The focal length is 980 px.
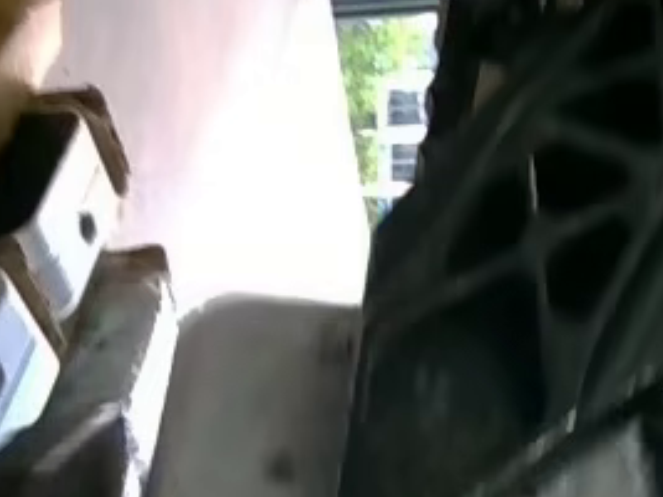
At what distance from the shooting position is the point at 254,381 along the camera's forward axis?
0.10 meters

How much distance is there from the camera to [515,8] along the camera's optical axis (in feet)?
0.39

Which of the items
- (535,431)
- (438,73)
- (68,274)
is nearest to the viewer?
(535,431)

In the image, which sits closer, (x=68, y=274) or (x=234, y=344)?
(x=234, y=344)

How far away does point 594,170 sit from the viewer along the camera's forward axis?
0.319 feet

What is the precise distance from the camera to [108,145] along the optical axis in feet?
0.62

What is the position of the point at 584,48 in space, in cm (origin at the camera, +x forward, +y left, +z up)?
(10.2, -2.5, 2.0)

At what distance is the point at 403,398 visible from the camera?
0.09 metres

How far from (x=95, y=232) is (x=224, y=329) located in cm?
8.7

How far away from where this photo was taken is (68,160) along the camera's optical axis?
173mm

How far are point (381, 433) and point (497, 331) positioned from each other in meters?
0.01

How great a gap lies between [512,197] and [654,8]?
0.085 ft

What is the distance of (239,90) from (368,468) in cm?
37.8

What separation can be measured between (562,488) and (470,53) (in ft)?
0.18

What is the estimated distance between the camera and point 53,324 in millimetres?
169

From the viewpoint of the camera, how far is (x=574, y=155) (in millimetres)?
97

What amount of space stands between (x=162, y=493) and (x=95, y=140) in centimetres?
10.5

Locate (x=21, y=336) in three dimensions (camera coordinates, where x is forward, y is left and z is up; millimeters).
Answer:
(158, 51, -14)

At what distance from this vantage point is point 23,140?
0.578 feet

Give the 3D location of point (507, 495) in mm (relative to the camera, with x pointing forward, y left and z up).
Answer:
(90, -16, -23)

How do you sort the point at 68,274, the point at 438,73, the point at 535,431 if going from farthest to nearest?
the point at 68,274 > the point at 438,73 > the point at 535,431
